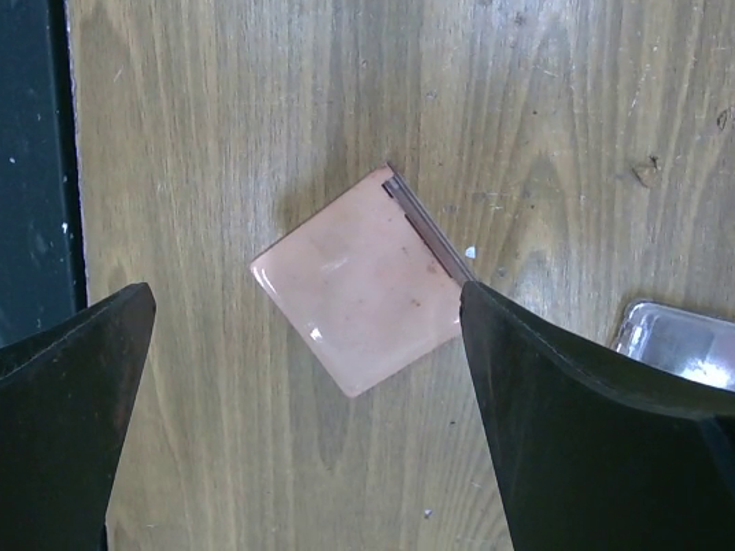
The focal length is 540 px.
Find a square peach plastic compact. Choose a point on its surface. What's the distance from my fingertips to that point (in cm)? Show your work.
Where the fingertips would meet: pixel (303, 296), depth ≈ 14.9 cm
Square peach plastic compact: pixel (366, 277), depth ≈ 19.8 cm
Forward = object depth - fingertip depth = 19.8 - 14.9 = 4.9 cm
Right of the fingertips ≈ 2.1 cm
Down from the fingertips ≈ 0.0 cm
Total distance = √(forward² + right² + down²) = √(4.9² + 2.1² + 0.0²) = 5.3 cm
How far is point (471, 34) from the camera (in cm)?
18.5
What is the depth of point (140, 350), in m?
0.14
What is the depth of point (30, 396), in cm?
8.8
